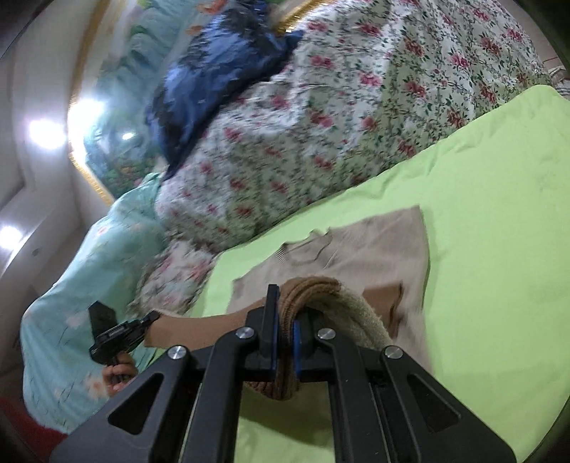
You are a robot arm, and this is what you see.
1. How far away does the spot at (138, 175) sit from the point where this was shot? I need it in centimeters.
about 103.2cm
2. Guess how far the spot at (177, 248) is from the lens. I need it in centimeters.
about 80.9cm
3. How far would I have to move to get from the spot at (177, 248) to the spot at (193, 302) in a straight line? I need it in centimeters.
about 22.9cm
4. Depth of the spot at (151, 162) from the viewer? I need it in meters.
about 0.938m
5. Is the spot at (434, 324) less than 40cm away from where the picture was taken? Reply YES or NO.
YES
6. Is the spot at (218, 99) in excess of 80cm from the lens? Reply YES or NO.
NO
